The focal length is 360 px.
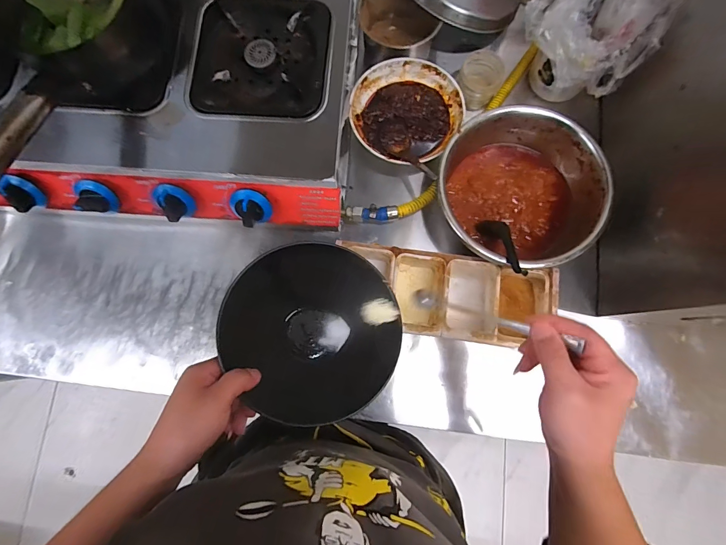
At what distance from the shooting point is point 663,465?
1171 mm

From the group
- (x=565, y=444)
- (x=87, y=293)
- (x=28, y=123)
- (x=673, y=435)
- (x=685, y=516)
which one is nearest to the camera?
(x=565, y=444)

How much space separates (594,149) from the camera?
0.488m

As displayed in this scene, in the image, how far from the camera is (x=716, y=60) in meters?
0.390

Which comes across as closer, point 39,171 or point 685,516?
point 39,171

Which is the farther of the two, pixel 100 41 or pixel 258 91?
pixel 258 91

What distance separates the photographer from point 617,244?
20.31 inches

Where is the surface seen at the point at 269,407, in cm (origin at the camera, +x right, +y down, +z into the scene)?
(-11.4, 16.5, 44.4)

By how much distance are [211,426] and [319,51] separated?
1.601 ft

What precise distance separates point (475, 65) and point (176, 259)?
1.843ft

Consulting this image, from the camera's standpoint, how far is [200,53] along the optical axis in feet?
1.671

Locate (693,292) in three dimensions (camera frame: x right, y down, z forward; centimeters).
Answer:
(35.6, 2.1, 39.1)

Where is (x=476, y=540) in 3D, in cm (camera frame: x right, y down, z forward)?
(33.8, 79.7, 107.9)

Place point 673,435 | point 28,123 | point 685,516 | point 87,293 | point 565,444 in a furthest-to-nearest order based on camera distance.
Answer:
1. point 685,516
2. point 87,293
3. point 673,435
4. point 28,123
5. point 565,444

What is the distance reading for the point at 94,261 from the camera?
585mm

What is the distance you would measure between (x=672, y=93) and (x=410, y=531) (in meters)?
0.560

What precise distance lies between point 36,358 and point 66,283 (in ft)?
0.381

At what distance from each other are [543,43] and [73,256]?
767mm

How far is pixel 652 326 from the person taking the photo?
54.2 cm

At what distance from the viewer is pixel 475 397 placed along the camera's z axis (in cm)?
75.1

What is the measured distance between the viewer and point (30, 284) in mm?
562

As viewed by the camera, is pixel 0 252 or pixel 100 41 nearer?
pixel 100 41

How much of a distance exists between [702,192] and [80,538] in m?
0.670
